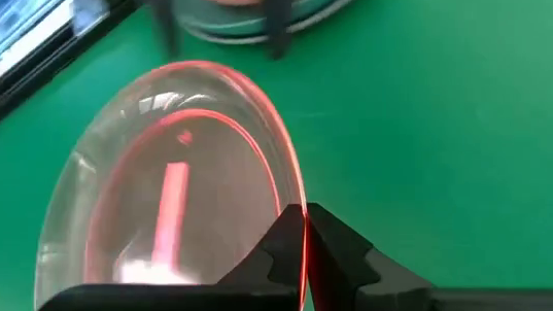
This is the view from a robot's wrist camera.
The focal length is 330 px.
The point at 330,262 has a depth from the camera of 7 cm.
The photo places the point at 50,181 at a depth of 37 cm.
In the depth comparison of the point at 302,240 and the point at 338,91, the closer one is the point at 302,240.
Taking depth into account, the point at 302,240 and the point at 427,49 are 24 cm apart.
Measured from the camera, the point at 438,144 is 23 cm away.
